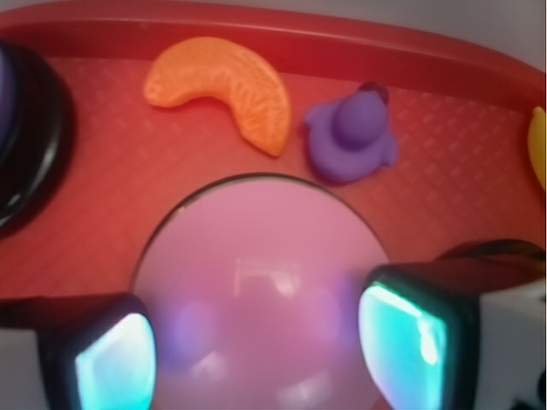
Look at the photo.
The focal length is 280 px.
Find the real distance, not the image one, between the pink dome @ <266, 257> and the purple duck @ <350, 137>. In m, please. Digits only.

0.050

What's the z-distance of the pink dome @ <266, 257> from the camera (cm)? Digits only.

7.5

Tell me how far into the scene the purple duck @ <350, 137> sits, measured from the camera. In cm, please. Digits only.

9.3

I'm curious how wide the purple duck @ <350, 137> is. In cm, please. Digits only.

2.7

